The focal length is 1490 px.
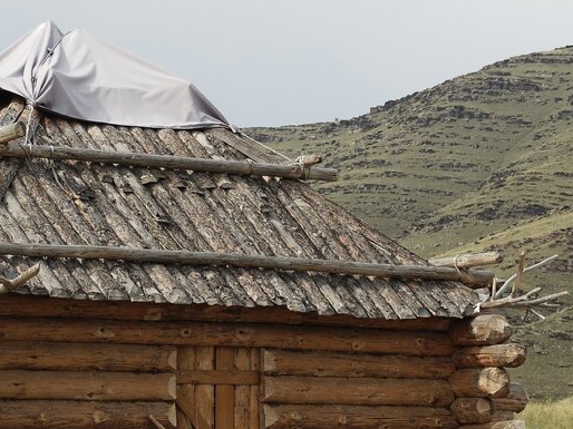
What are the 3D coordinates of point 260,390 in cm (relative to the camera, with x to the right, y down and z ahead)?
(-24, 167, 1409)

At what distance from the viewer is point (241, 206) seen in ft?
49.4

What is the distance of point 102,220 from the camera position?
13749 mm

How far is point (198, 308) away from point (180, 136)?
278 centimetres

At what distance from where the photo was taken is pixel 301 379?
14304mm

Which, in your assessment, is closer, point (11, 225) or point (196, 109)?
point (11, 225)

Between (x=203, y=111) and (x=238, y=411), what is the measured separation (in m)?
3.74

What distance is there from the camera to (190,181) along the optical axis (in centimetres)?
1515

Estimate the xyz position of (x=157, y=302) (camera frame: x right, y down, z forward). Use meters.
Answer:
(-1.12, 0.76, 12.91)

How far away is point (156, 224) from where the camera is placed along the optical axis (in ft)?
46.2

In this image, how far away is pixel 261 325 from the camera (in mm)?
14109

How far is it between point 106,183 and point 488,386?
4.19 meters

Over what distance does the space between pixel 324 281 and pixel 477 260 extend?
1.76 meters

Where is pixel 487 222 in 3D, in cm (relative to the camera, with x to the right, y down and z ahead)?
(1036, 44, 7870)

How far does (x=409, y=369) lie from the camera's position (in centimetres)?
1499

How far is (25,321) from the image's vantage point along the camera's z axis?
1291 centimetres

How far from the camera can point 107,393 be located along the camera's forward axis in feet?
43.2

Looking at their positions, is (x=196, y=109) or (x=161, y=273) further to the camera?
(x=196, y=109)

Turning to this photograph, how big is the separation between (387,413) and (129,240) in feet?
10.6

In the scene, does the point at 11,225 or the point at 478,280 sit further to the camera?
the point at 478,280

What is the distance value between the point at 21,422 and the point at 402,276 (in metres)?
4.29
